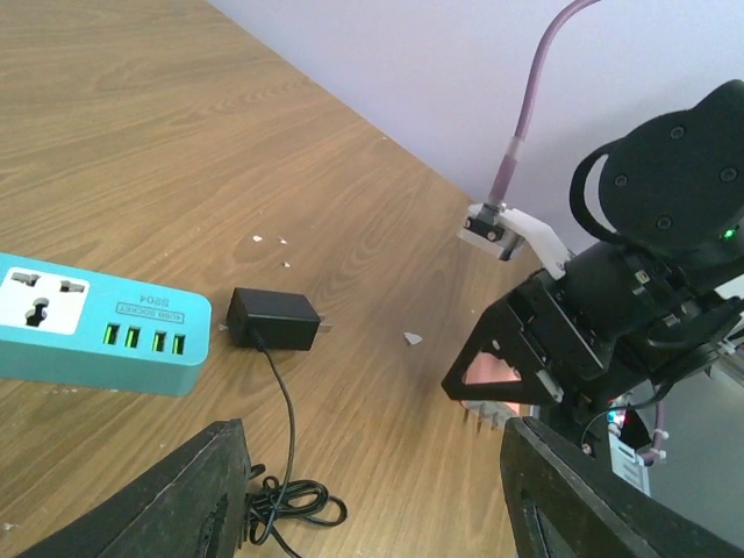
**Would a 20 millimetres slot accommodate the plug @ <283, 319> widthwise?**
Nope

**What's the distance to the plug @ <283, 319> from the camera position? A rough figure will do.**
275 millimetres

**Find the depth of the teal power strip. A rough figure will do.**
212 millimetres

